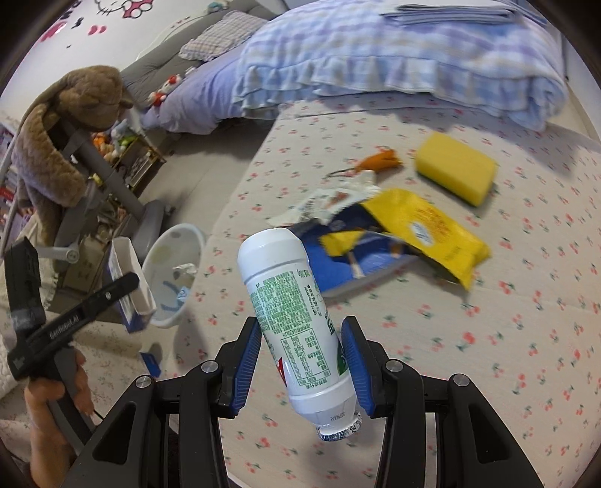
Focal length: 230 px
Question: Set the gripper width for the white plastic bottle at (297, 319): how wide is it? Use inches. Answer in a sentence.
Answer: A gripper closing on the white plastic bottle at (297, 319) needs an opening of about 1.3 inches.

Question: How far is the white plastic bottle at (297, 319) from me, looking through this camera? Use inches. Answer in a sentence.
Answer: The camera is separated from the white plastic bottle at (297, 319) by 4.0 inches.

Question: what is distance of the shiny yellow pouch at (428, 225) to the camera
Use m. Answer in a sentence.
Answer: The shiny yellow pouch at (428, 225) sits 0.179 meters from the camera.

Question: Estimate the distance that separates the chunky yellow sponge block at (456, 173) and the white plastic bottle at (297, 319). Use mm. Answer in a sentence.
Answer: Measured point to point, the chunky yellow sponge block at (456, 173) and the white plastic bottle at (297, 319) are 209 millimeters apart.

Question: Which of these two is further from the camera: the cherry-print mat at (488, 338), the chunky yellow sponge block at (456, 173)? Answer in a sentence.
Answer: Seen from the camera, of the cherry-print mat at (488, 338) and the chunky yellow sponge block at (456, 173) the further one is the chunky yellow sponge block.

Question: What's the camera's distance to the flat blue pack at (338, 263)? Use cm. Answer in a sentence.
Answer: In camera coordinates, the flat blue pack at (338, 263) has a depth of 20.6 centimeters.

